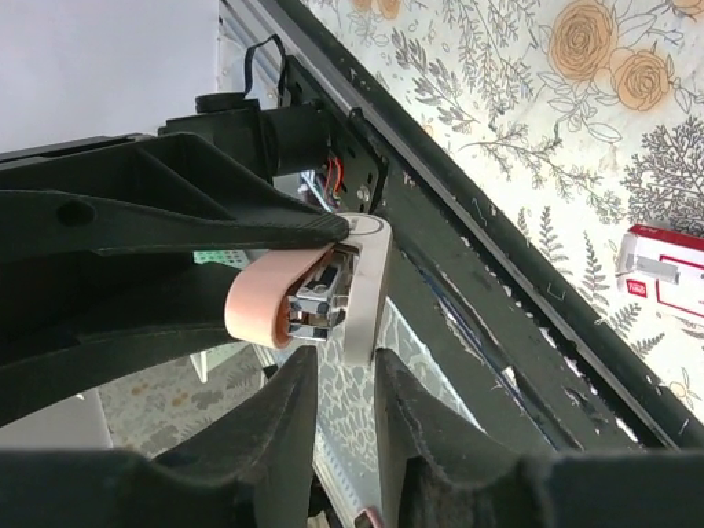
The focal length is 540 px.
Quick one: depth of pixel [146, 312]?
Around 18.1cm.
Pixel [564, 48] is how far from the camera?
Around 29.1cm.
Work out how far pixel [289, 77] is from the camera's viewpoint.
Around 56.3cm.
Give me the range from the camera to pixel [184, 411].
Around 219.9cm.
Who's farther from the camera here, pixel [224, 136] or pixel [557, 25]?
Pixel [224, 136].
Estimate the distance from the camera to pixel [333, 366].
Around 68.4cm.
